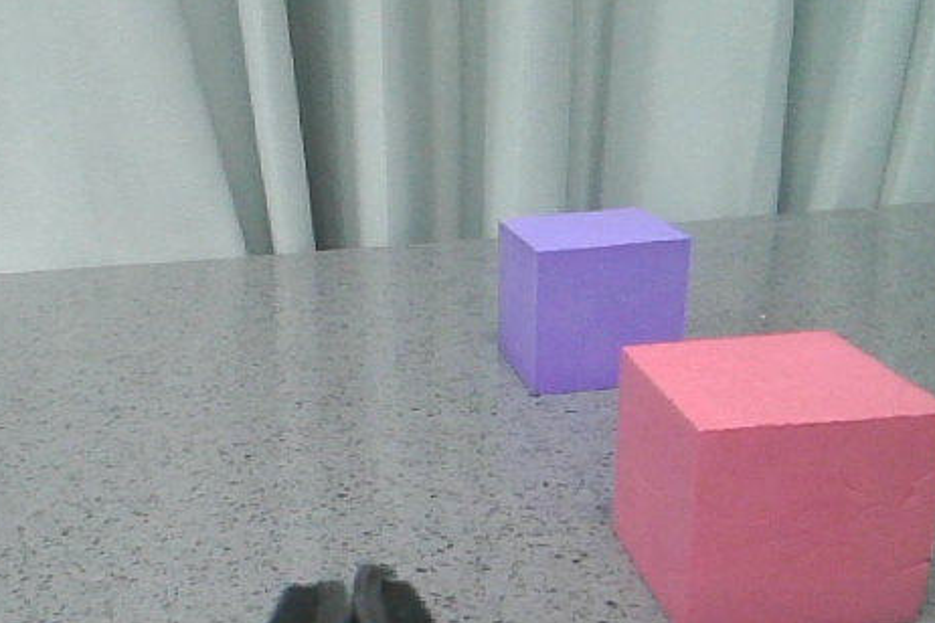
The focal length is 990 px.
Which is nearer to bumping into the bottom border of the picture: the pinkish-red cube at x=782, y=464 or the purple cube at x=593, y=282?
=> The pinkish-red cube
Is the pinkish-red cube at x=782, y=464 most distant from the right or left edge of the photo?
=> Left
